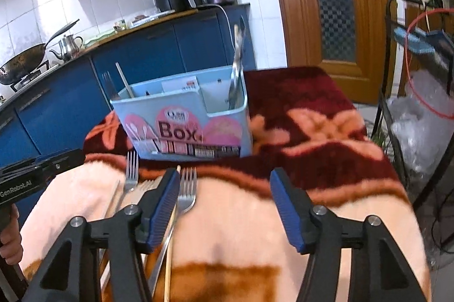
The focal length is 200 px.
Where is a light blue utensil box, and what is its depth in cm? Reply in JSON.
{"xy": [177, 118], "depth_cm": 23.9}
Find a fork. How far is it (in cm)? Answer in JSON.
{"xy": [188, 177], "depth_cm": 23.1}
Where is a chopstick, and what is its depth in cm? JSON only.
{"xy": [129, 89], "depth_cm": 29.4}
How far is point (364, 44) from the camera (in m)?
1.009
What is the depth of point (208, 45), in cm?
115.9
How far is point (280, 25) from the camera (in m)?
1.347
